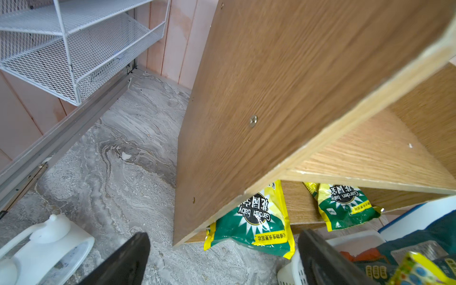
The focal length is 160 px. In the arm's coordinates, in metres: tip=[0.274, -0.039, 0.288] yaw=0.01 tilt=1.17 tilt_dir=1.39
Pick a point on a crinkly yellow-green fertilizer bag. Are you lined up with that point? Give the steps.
Crinkly yellow-green fertilizer bag: pixel (255, 224)
Where the gripper would land if lowered vertically: (165, 265)
Error right in the picture ~ 0.072 m
Error up in the picture ~ 0.028 m
Picture right, in the arm's axes = (cos(yaw), sin(yaw)) = (cos(0.01), sin(0.01)) = (1.000, 0.010)
Picture up, in the arm's axes = (-sin(yaw), cos(yaw)) = (-0.010, 1.000)
Move = error right * picture right + error up * picture up = 0.072 * (1.000, 0.010) + 0.028 * (-0.010, 1.000) = (0.072, 0.029) m
New position = tip + move = (0.274, -0.039) + (0.072, 0.029) = (0.346, -0.010) m
Length of the move = sqrt(0.072**2 + 0.029**2) = 0.078 m
Lined up (within 0.02 m)? 0.078 >= 0.02, so no
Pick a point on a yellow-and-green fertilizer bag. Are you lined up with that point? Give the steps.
Yellow-and-green fertilizer bag: pixel (345, 209)
Where the gripper would land if lowered vertically: (165, 265)
Error right in the picture ~ 0.244 m
Error up in the picture ~ 0.063 m
Picture right, in the arm's axes = (cos(yaw), sin(yaw)) = (cos(0.01), sin(0.01)) = (1.000, 0.010)
Picture up, in the arm's axes = (-sin(yaw), cos(yaw)) = (-0.010, 1.000)
Move = error right * picture right + error up * picture up = 0.244 * (1.000, 0.010) + 0.063 * (-0.010, 1.000) = (0.243, 0.065) m
New position = tip + move = (0.274, -0.039) + (0.243, 0.065) = (0.517, 0.026) m
Length of the move = sqrt(0.243**2 + 0.065**2) = 0.252 m
Lined up (within 0.02 m)? 0.252 >= 0.02, so no
